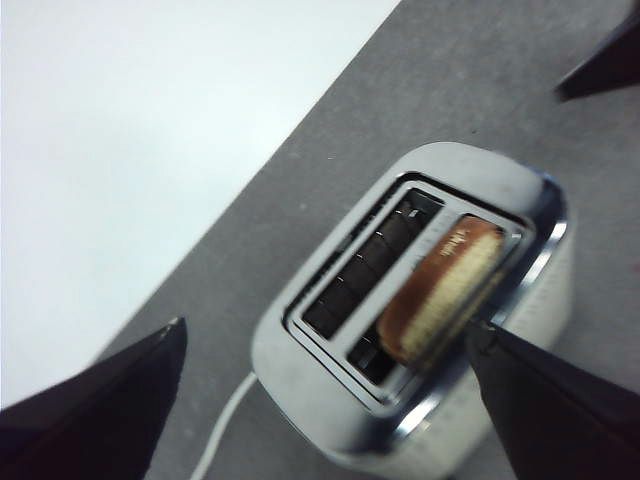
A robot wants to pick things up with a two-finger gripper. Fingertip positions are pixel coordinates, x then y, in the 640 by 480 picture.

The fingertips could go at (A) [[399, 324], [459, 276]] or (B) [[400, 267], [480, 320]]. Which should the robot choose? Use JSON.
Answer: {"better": "B", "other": "too_narrow"}

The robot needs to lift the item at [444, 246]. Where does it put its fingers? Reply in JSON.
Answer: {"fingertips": [[410, 265], [475, 316]]}

